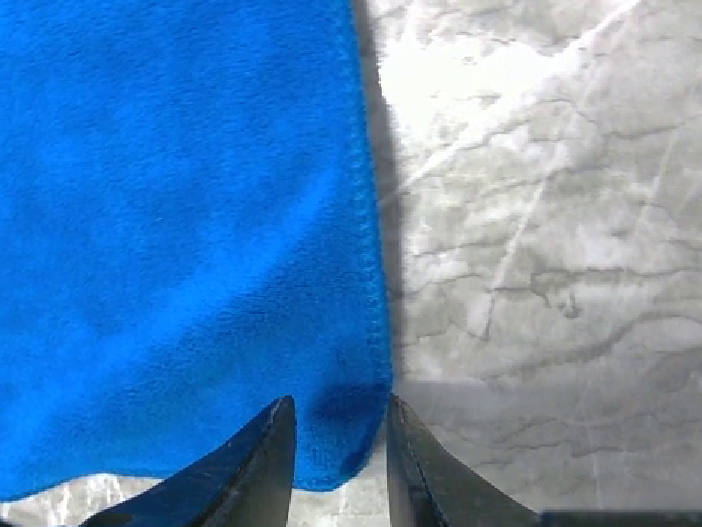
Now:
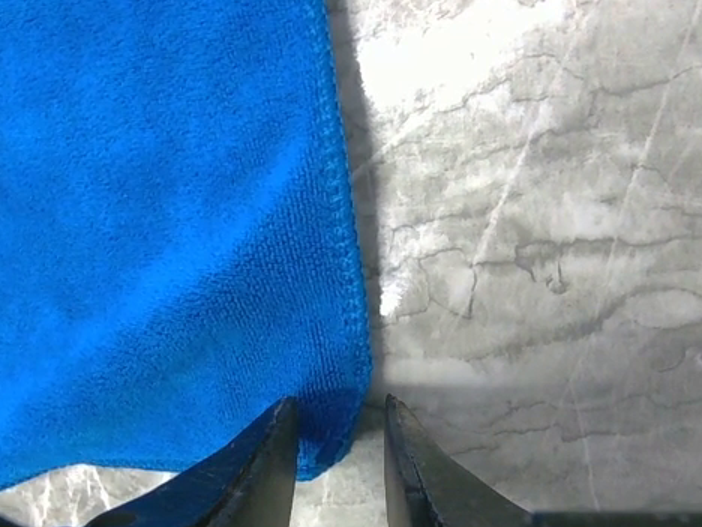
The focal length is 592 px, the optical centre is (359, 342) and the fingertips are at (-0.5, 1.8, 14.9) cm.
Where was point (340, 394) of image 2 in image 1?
[361, 409]
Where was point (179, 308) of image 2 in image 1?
[211, 326]
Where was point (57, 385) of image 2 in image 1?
[87, 397]
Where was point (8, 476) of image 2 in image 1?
[32, 485]
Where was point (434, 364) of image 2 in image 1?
[451, 382]
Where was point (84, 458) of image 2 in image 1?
[107, 468]
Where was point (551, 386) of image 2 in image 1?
[562, 405]
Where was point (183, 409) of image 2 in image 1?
[208, 421]
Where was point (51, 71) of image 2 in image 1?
[92, 100]
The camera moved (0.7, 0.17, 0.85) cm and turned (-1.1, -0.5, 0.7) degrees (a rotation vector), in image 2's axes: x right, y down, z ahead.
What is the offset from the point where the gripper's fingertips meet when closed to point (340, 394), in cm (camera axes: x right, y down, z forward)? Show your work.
In image 1: (361, 409)
Lens distortion: small
With the camera's turn undone = (361, 409) rotated by (1.1, 0.5, -0.7) degrees = (367, 397)
Shift in x = 367 − 340 = 27 px
Pixels from centre = 367 − 359 = 8 px
Depth = (focal length × move right − pixels from centre × move ahead) ÷ shift = (592 × 0.7 − 8 × 0.85) ÷ 27 = (414.4 − 6.8) ÷ 27 = 407.6 ÷ 27 = 15.1 cm
Right of the camera = (x − centre x) × depth ÷ focal length = (340 − 359) × 15.1 ÷ 592 = -0.5 cm
Down from the camera = (y − centre y) × depth ÷ focal length = (394 − 342) × 15.1 ÷ 592 = 1.3 cm
Offset = (right, down, depth) − fingertips = (-0.5, 1.3, 15.1) − (-0.5, 1.8, 14.9) = (0.0, -0.5, 0.2) cm
If I closed now, would that point be between the fingertips? maybe
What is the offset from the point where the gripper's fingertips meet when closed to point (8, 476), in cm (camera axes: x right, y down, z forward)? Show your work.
In image 1: (32, 485)
Lens distortion: small
With the camera's turn undone = (32, 485) rotated by (1.1, 0.5, -0.7) degrees = (42, 476)
Shift in x = 42 − 8 = 34 px
Pixels from centre = 42 − 359 = -317 px
Depth = (focal length × move right − pixels from centre × move ahead) ÷ shift = (592 × 0.7 − (-317) × 0.85) ÷ 34 = (414.4 − (-269.45)) ÷ 34 = 683.85 ÷ 34 = 20.1 cm
Right of the camera ≈ -12.1 cm
Down from the camera ≈ 4.6 cm
Offset = (right, down, depth) − fingertips = (-12.1, 4.6, 20.1) − (-0.5, 1.8, 14.9) = (-11.6, 2.8, 5.2) cm
If I closed now, would that point be between the fingertips? no
